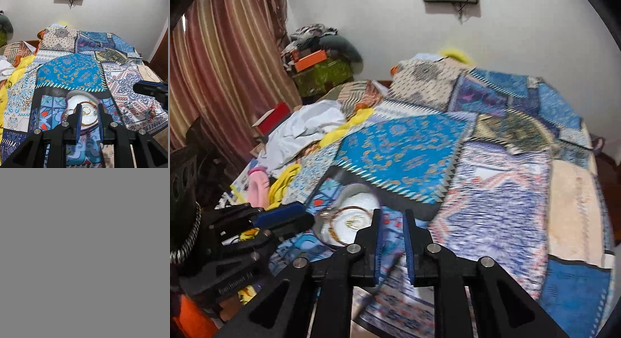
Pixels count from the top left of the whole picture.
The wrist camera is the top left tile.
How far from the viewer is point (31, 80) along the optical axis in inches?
9.74

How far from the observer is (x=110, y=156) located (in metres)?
0.128

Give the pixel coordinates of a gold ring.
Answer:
(86, 110)

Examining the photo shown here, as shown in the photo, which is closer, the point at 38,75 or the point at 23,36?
the point at 38,75

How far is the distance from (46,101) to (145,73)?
428 millimetres

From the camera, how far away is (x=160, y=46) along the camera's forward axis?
143.2cm

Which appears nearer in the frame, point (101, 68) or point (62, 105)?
point (62, 105)

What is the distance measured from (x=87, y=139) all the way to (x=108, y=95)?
0.145 metres

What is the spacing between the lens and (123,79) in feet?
0.974

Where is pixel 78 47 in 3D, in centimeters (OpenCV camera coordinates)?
(-4.1, -24.1, 58.4)

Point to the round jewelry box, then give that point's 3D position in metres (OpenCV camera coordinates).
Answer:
(74, 94), at (-0.025, 0.025, 0.225)

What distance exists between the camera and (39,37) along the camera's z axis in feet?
2.095

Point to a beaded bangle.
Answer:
(89, 102)

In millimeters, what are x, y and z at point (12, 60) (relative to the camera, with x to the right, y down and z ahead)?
(-639, -202, 621)

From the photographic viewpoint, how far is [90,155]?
14.1 centimetres

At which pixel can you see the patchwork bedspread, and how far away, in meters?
[72,72], 0.307 meters

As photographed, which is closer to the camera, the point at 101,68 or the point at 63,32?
the point at 101,68

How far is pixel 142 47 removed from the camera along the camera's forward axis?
5.340ft

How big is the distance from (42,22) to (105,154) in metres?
1.580

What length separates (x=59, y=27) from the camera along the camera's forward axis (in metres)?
0.542

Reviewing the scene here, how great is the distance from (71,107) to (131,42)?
1863 millimetres
